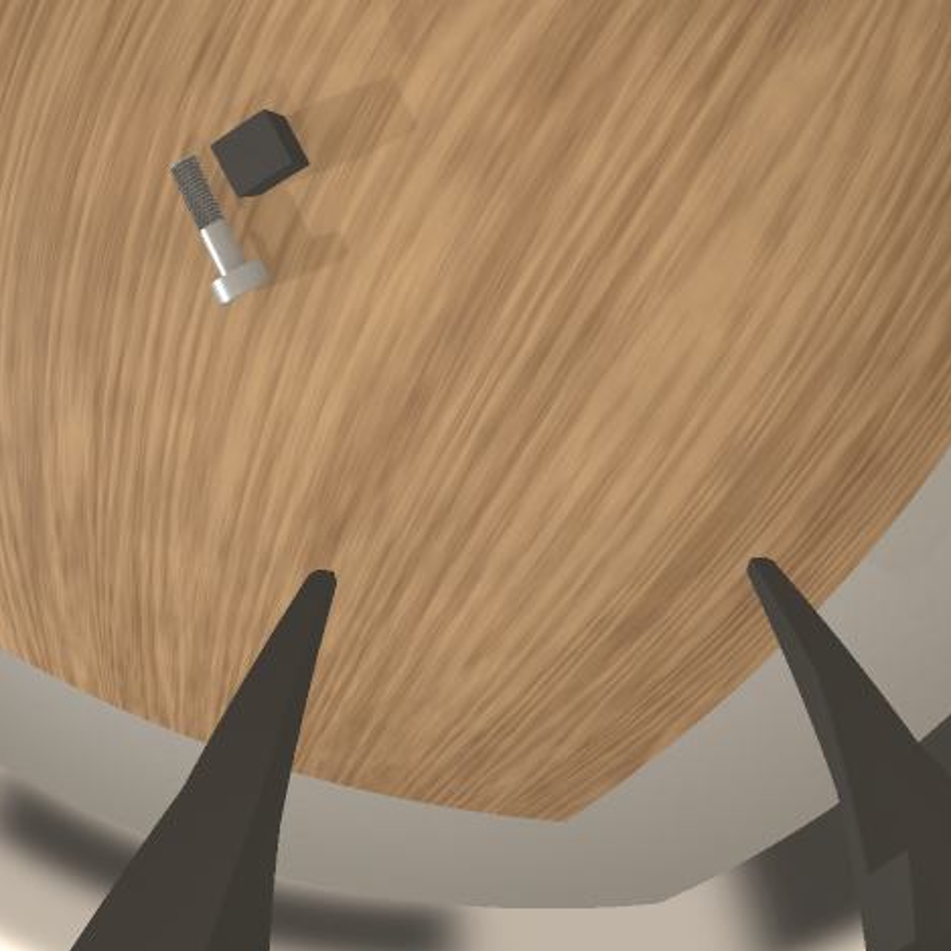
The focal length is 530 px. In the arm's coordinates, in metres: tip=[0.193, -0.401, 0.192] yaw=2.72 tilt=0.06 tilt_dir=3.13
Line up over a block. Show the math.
Block: at (260, 155)
Where the gripper would land: (491, 319)
Gap right in the image ~ -0.107 m
Gap up in the image ~ 0.099 m
Image right, in the arm's axes = (cos(yaw), sin(yaw)) = (cos(2.72), sin(2.72)) = (-0.912, 0.409)
Image up, in the arm's axes = (-sin(yaw), cos(yaw)) = (-0.409, -0.912)
Move = gap right * image right + gap up * image up = -0.107 * (-0.912, 0.409) + 0.099 * (-0.409, -0.912) = (0.057, -0.134) m
Target = tip + move = (0.193, -0.401) + (0.057, -0.134) = (0.250, -0.535) m
Distance to move = sqrt(0.057**2 + (-0.134)**2) = 0.146 m
Lined up to begin with (within 0.02 m)? 0.146 >= 0.02, so no
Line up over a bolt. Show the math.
Bolt: at (215, 236)
Where the gripper would land: (491, 319)
Gap right in the image ~ -0.139 m
Gap up in the image ~ 0.063 m
Image right, in the arm's axes = (cos(yaw), sin(yaw)) = (cos(2.72), sin(2.72)) = (-0.912, 0.409)
Image up, in the arm's axes = (-sin(yaw), cos(yaw)) = (-0.409, -0.912)
Move = gap right * image right + gap up * image up = -0.139 * (-0.912, 0.409) + 0.063 * (-0.409, -0.912) = (0.101, -0.114) m
Target = tip + move = (0.193, -0.401) + (0.101, -0.114) = (0.294, -0.515) m
Distance to move = sqrt(0.101**2 + (-0.114)**2) = 0.152 m
Lined up to begin with (within 0.02 m)? 0.152 >= 0.02, so no
